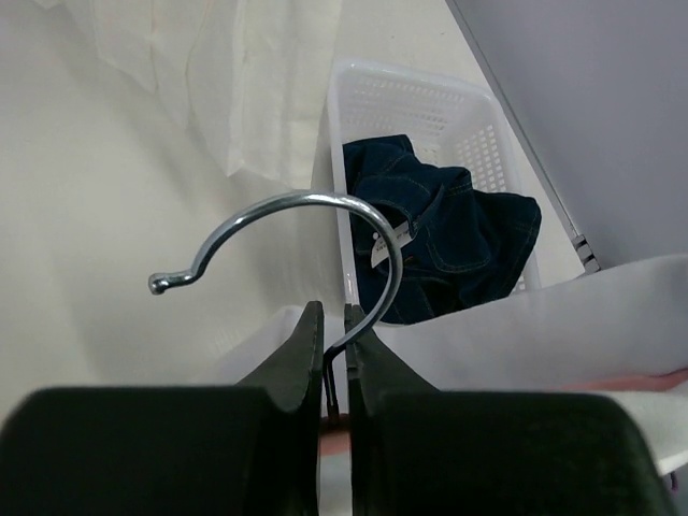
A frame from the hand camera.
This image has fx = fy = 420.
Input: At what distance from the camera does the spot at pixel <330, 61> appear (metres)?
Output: 0.337m
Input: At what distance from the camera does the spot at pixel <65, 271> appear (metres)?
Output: 0.420m
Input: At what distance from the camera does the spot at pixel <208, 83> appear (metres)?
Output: 0.369m
